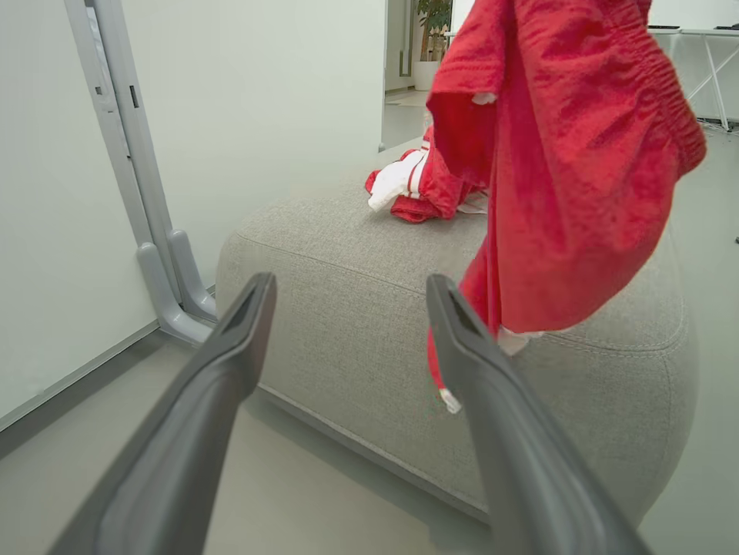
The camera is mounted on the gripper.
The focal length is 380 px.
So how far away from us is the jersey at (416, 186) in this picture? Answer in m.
0.412 m
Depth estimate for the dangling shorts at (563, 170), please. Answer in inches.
7.1 in
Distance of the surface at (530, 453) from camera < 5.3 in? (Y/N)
Y
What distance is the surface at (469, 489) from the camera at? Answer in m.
0.401 m
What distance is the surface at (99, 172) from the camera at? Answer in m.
0.550 m
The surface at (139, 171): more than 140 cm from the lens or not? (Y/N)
N
